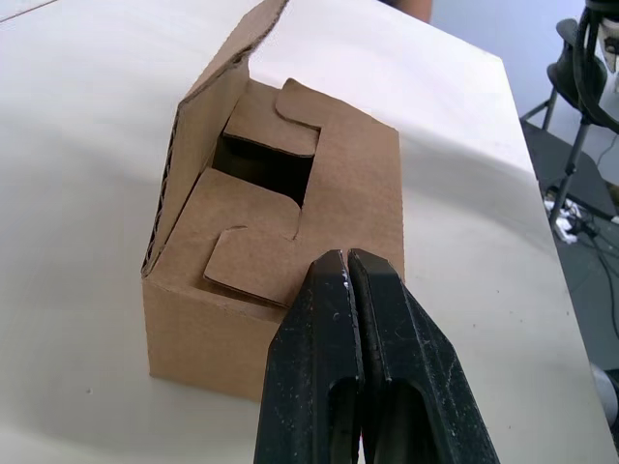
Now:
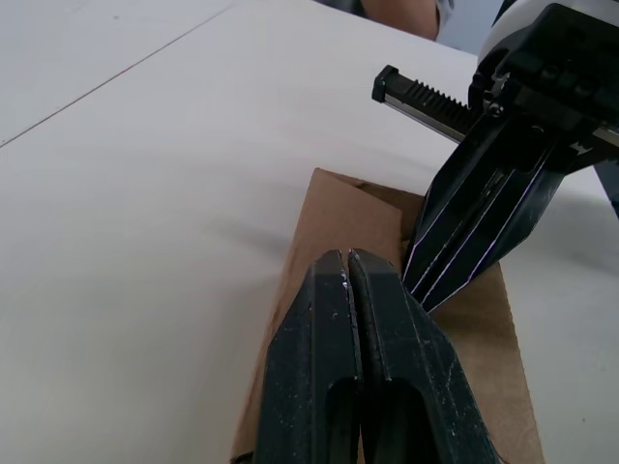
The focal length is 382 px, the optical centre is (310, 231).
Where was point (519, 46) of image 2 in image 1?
out of view
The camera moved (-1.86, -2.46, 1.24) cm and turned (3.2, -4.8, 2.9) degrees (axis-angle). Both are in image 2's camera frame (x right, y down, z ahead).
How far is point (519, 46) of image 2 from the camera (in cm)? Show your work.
In image 1: out of view, so can't triangulate
Depth by eye ≈ 10.7 cm
